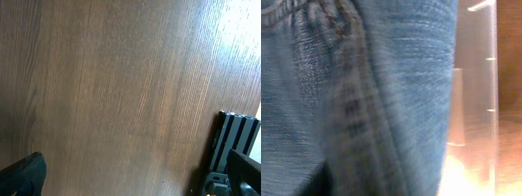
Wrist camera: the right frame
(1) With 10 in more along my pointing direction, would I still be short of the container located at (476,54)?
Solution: Nope.
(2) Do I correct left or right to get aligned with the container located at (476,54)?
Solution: Right.
